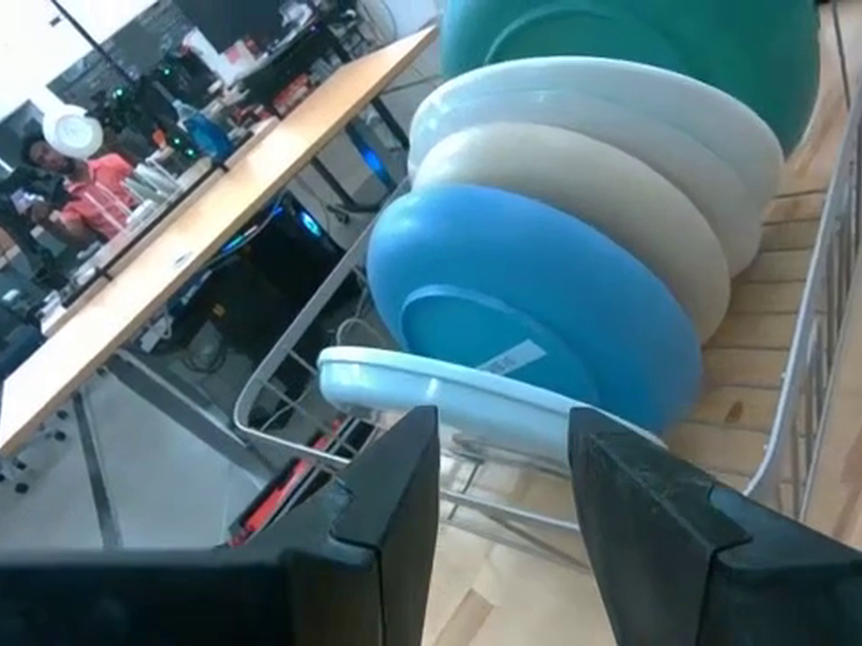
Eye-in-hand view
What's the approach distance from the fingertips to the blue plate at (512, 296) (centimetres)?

Approx. 14.4 centimetres.

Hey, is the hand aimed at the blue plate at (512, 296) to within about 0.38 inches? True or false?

False.

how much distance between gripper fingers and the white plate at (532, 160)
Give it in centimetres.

Approx. 19.2 centimetres.

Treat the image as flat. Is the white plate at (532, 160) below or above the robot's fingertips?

Above.

